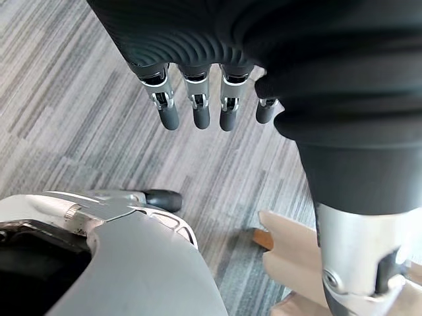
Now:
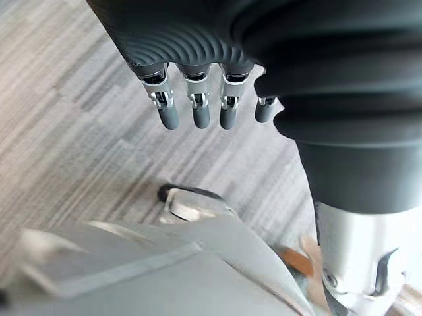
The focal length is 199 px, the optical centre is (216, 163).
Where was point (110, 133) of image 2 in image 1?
[51, 154]
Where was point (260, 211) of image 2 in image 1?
[220, 198]
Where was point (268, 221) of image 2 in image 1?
[231, 206]
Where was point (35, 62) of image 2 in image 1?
out of view
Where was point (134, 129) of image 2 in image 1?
[75, 145]
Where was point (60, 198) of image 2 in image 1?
hidden
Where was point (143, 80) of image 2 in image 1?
on the gripper
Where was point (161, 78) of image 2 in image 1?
on the gripper
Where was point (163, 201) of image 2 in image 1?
hidden
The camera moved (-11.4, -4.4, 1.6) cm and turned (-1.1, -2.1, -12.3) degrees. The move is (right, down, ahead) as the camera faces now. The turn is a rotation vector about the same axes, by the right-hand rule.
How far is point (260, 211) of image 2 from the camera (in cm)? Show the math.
Match in image 1: (220, 198)
Lens distortion: small
Corrected for the turn = (220, 198) rotated by (1.1, 2.1, 12.3) degrees = (220, 195)
Disparity in x = 220 − 260 = -40 px
Pixels from centre = 220 − 216 = 4 px
Depth = (focal length × move right − pixels from centre × move ahead) / disparity = (199 × (-11.4) − 4 × 1.6) / (-40) = (-2268.6 − 6.4) / (-40) = -2275 / (-40) = 56.9 cm
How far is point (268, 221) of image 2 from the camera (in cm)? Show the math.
Match in image 1: (231, 206)
Lens distortion: small
Corrected for the turn = (231, 206) rotated by (1.1, 2.1, 12.3) degrees = (229, 205)
Disparity in x = 229 − 268 = -39 px
Pixels from centre = 229 − 216 = 13 px
Depth = (focal length × move right − pixels from centre × move ahead) / disparity = (199 × (-11.4) − 13 × 1.6) / (-39) = (-2268.6 − 20.8) / (-39) = -2289.4 / (-39) = 58.7 cm
